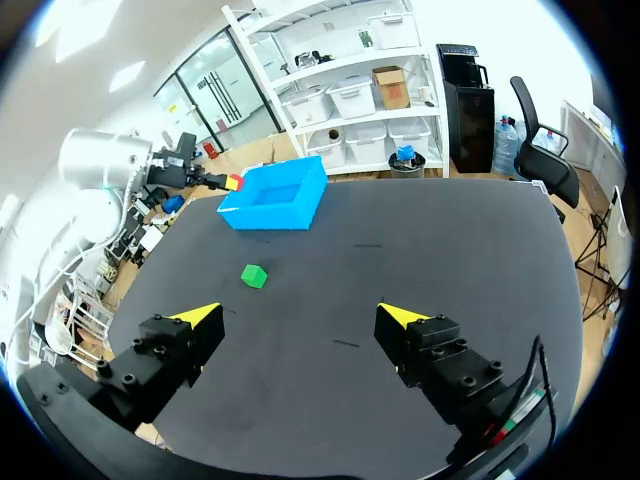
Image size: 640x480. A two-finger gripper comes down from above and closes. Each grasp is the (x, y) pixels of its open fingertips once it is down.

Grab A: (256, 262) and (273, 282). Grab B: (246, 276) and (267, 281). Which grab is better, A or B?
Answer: B

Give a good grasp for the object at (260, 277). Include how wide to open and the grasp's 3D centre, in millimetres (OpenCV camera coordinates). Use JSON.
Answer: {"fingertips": [[240, 282], [274, 276]], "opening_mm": 75, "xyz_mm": [-93, 83, 369]}

